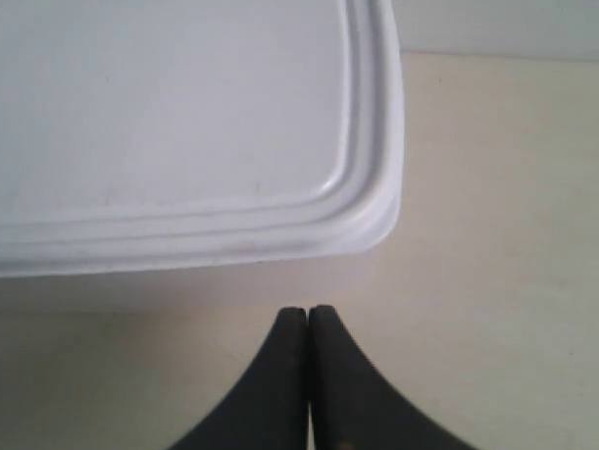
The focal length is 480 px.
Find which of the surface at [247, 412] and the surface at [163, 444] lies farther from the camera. Of the surface at [247, 412] and the surface at [163, 444], the one with the larger depth is the surface at [163, 444].
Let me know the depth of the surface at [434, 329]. In this image, the depth of the surface at [434, 329] is roughly 173 mm.
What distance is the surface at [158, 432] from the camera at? The surface at [158, 432] is at a depth of 172 mm.
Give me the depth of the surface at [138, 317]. The range from the camera to the surface at [138, 317] is 194 mm.
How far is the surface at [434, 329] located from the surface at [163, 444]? As the crow flies, the surface at [434, 329] to the surface at [163, 444] is 102 mm.
